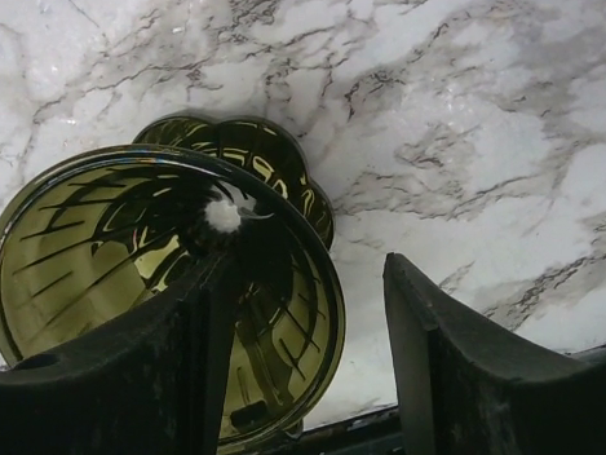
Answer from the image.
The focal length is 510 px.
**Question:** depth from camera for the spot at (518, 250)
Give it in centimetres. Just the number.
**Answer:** 22.5

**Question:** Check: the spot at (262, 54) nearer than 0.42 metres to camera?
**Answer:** yes

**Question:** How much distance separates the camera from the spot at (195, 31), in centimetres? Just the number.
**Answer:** 19.7

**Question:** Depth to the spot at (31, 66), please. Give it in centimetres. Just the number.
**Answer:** 20.6

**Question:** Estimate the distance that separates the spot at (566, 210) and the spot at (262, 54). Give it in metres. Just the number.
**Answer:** 0.146

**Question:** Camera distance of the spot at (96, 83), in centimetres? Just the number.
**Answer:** 20.8

